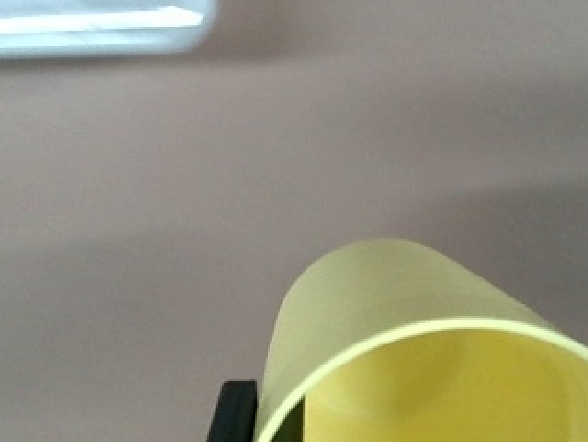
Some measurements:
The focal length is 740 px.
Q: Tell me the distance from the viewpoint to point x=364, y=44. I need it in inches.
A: About 13.0 in.
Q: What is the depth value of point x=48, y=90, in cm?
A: About 33.7 cm.
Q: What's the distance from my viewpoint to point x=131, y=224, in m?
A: About 0.351 m.
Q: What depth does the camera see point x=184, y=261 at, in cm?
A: About 35.5 cm.
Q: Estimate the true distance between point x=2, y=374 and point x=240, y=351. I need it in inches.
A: About 4.6 in.
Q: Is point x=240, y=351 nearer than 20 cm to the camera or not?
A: No.
